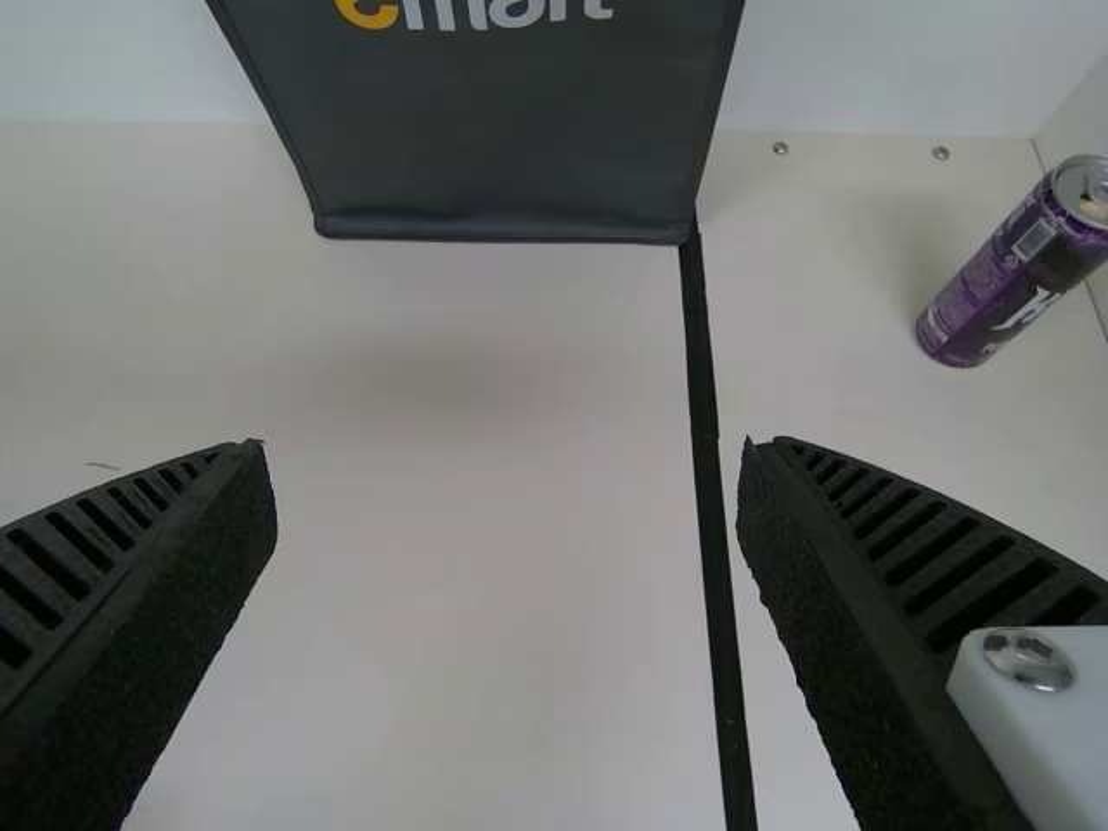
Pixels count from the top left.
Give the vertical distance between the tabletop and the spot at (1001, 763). ~36.8 cm
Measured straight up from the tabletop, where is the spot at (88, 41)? ~7.4 cm
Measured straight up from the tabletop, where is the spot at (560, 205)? ~3.6 cm
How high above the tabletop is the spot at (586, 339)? ~0.0 cm
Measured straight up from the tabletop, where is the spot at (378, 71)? ~15.0 cm
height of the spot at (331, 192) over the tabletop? ~4.5 cm
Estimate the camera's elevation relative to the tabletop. ~43.1 cm
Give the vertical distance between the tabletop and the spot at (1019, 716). ~37.0 cm
